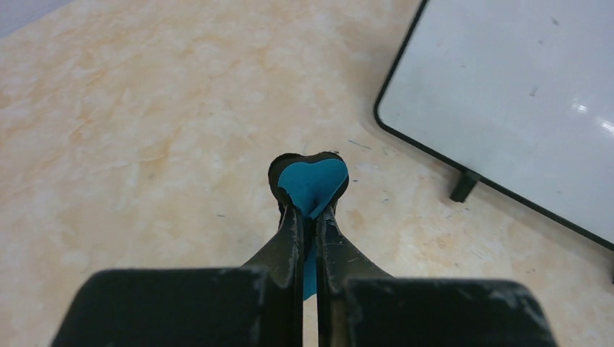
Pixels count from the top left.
Q: Estimate the camera's range to the surface at (94, 92).
a) 17.6 centimeters b) 34.1 centimeters c) 9.1 centimeters d) 4.7 centimeters
A: b) 34.1 centimeters
Q: Can you tell how far the surface at (130, 62) is from the camera?
a) 20.1 centimeters b) 109.7 centimeters c) 35.4 centimeters d) 62.3 centimeters
A: c) 35.4 centimeters
Q: Let me check the distance from the surface at (15, 230) to the surface at (130, 62).
a) 41.9 centimeters b) 20.4 centimeters
A: b) 20.4 centimeters
Q: For this image, determine the depth of the surface at (158, 225).
a) 59.5 centimeters b) 14.3 centimeters c) 29.2 centimeters d) 7.0 centimeters
A: c) 29.2 centimeters
Q: Guess how far the surface at (123, 100) is from the lens.
a) 33.7 centimeters b) 16.0 centimeters c) 7.6 centimeters
A: a) 33.7 centimeters
